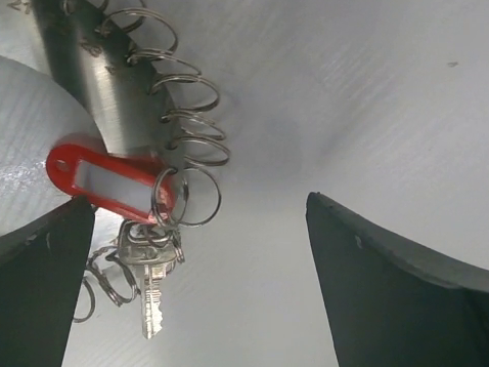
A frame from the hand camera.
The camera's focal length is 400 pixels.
Which way must the camera pan, left or right, for the silver key at (x=146, y=298) to arrive at the middle of the frame?
Answer: left
Which direction, right or left, would a camera pan that heads toward the red tag at (x=104, y=178)?
Answer: left
After flipping this image so top swaps with bottom, is the silver key at (x=146, y=298) on the left or right?
Answer: left
